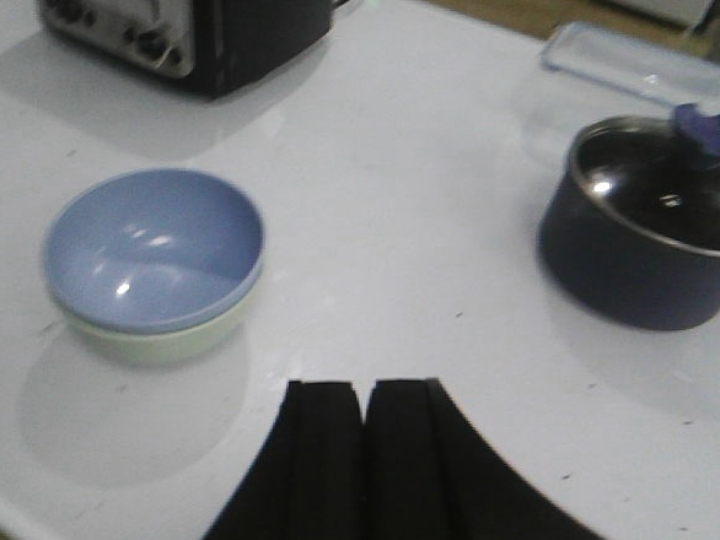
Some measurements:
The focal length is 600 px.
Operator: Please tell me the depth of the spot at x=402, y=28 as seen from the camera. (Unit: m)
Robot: 0.821 metres.
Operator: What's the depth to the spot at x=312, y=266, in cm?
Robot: 48.6 centimetres.
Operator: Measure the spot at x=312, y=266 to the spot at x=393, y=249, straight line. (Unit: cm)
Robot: 7.3 centimetres.
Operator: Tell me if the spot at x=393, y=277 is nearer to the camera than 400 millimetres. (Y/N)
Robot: N.
